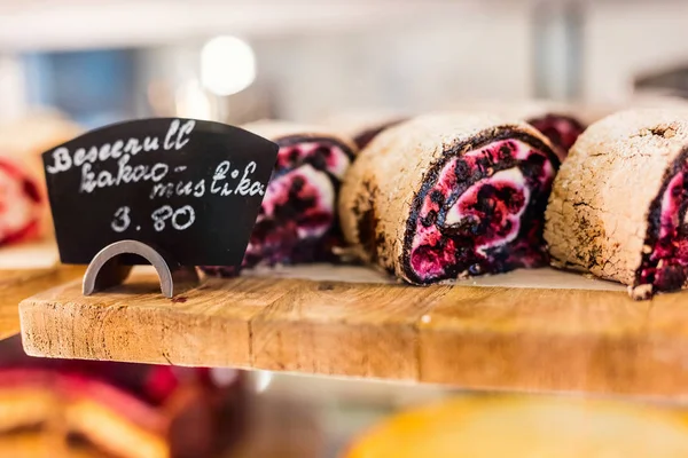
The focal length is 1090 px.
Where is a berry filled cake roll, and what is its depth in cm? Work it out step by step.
Pixel: (450, 198)
Edge pixels: (342, 216), (553, 178)
Apparent span = √((553 - 342)² + (216 - 178)²) = 214 px
Actual span ≈ 9.1 cm
Distance from the camera = focal length × actual span / apparent span = 1090 × 9.1 / 214 = 46.4 cm
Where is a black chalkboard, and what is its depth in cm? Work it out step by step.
Pixel: (159, 189)
Edge pixels: (49, 194), (265, 184)
Apparent span = √((265 - 49)² + (194 - 184)²) = 216 px
Actual span ≈ 9.1 cm
Distance from the camera = focal length × actual span / apparent span = 1090 × 9.1 / 216 = 45.9 cm
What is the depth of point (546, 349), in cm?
38.0
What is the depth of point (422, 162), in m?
0.452
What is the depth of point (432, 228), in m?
0.452
